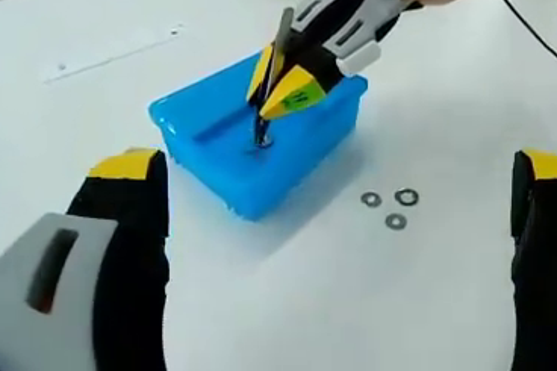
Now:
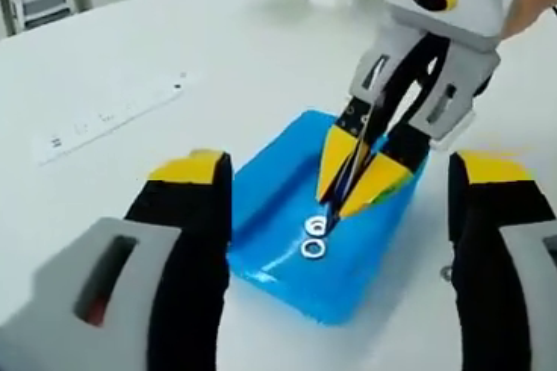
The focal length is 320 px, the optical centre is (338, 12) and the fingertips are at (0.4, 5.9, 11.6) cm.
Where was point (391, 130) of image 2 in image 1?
[311, 51]
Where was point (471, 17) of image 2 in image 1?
out of view
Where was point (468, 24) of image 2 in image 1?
out of view
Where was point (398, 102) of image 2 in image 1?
[325, 34]
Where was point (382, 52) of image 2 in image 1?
out of view
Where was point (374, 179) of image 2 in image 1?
[288, 84]
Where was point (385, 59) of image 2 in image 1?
[318, 3]
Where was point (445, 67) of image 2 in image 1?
[360, 9]
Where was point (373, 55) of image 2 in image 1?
out of view
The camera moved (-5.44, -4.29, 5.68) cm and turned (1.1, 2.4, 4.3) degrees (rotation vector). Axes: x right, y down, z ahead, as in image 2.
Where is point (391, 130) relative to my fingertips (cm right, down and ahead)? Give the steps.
In image 1: (311, 51)
Lens distortion: small
Without the rotation = (311, 51) rotated by (-1.1, -2.4, -4.3) degrees = (301, 60)
Parallax in x = 301 − 391 = -90 px
Pixels from centre = 301 − 338 = -37 px
Depth = (focal length × move right − pixels from centre × move ahead) / parallax = (320 × (-5.44) − (-37) × 5.68) / (-90) = (-1740.8 − (-210.16)) / (-90) = -1530.64 / (-90) = 17.0 cm
Right of the camera ≈ 3.0 cm
Down from the camera ≈ 6.7 cm
From the fingertips = (right, down, depth) − fingertips = (3.0, 6.7, 17.0) − (0.4, 5.9, 11.6) = (2.6, 0.8, 5.4) cm
Between the fingers? no
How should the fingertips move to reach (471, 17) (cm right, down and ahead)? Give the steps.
In image 1: out of view, so can't triangulate
Depth by eye ≈ 15.9 cm
Right of the camera ≈ 7.0 cm
Down from the camera ≈ 0.3 cm
From the fingertips = (right, down, depth) − fingertips = (7.0, 0.3, 15.9) − (0.4, 5.9, 11.6) = (6.6, -5.6, 4.3) cm
Between the fingers? no
